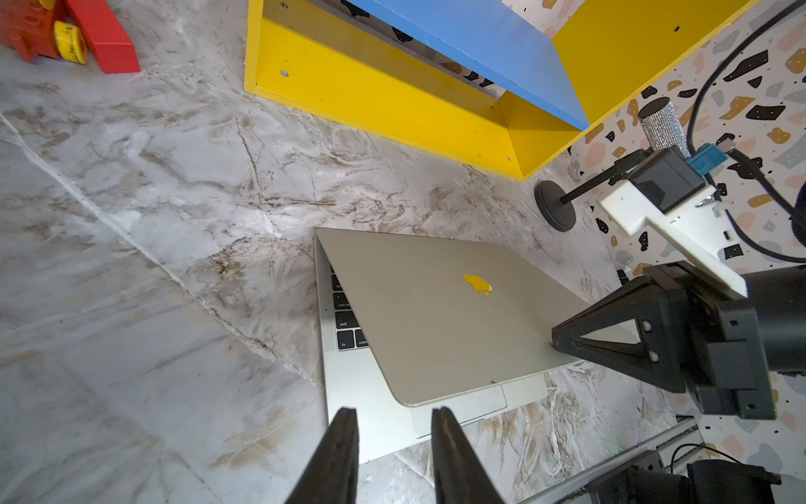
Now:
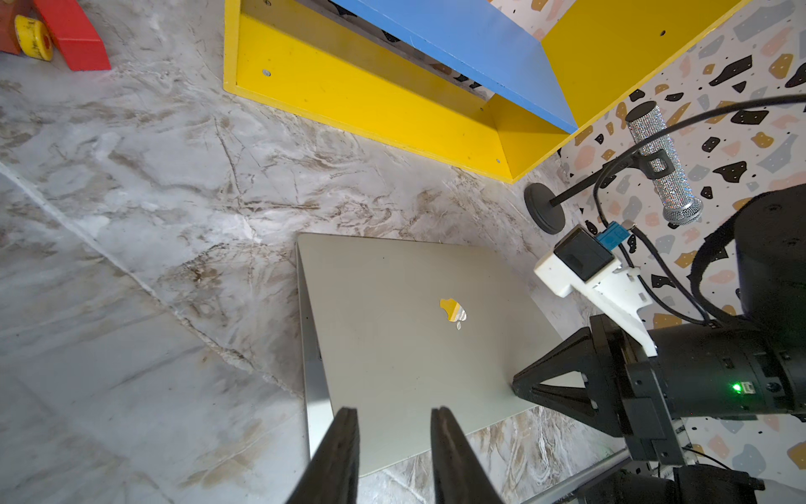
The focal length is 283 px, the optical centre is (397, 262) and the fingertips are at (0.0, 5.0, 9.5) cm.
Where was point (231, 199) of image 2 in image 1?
[253, 195]
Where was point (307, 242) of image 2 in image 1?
[326, 235]
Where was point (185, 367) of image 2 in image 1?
[212, 355]
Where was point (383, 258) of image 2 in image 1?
[402, 249]
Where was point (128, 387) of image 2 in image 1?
[161, 372]
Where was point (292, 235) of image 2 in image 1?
[310, 230]
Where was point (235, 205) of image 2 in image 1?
[256, 201]
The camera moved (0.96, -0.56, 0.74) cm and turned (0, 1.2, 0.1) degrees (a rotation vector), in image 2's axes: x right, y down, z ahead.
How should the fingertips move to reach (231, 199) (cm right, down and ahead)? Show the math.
Match in image 1: (253, 195)
Lens distortion: small
With the camera's turn undone = (253, 195) rotated by (0, -1.2, -0.1) degrees = (245, 195)
Parallax in x = 245 - 231 = 14 px
Pixels from centre = 245 - 397 = -152 px
Depth = (focal length * move right - pixels from centre * move ahead) / parallax = (283 * 0.96 - (-152) * 0.74) / 14 = (271.68 - (-112.48)) / 14 = 384.16 / 14 = 27.4 cm
Right of the camera: about -16.1 cm
Down from the camera: about -5.8 cm
Offset = (right, down, depth) - fingertips = (-16.1, -5.8, 27.4) - (0.0, 5.0, 9.5) = (-16.1, -10.8, 17.9) cm
Between the fingers? no
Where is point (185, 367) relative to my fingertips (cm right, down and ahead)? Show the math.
Match in image 1: (212, 355)
Lens distortion: small
With the camera's turn undone = (212, 355) rotated by (0, -1.2, -0.1) degrees = (204, 357)
Parallax in x = 204 - 185 = 19 px
Pixels from centre = 204 - 397 = -193 px
Depth = (focal length * move right - pixels from centre * move ahead) / parallax = (283 * 0.96 - (-193) * 0.74) / 19 = (271.68 - (-142.82)) / 19 = 414.5 / 19 = 21.8 cm
Right of the camera: about -16.4 cm
Down from the camera: about 7.5 cm
Offset = (right, down, depth) - fingertips = (-16.4, 7.5, 21.8) - (0.0, 5.0, 9.5) = (-16.4, 2.5, 12.3) cm
Between the fingers? no
